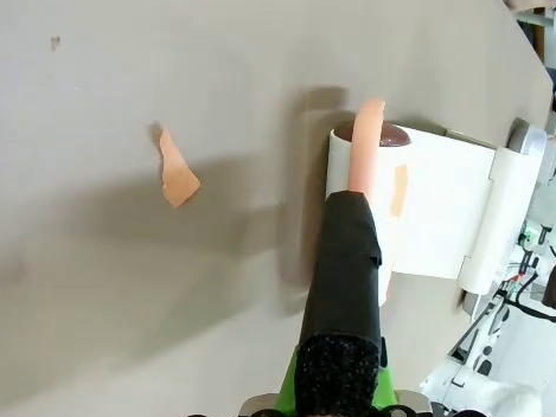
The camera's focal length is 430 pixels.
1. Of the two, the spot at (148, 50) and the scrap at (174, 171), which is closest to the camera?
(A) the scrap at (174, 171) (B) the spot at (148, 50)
(B)
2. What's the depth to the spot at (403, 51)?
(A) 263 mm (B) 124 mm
(A)
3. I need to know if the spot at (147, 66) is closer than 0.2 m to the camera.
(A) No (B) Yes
(B)
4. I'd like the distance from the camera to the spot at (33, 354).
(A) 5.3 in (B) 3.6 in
(A)
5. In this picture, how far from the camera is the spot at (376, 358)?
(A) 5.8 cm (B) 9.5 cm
(B)
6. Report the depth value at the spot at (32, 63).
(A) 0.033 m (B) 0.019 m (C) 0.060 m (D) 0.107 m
(D)
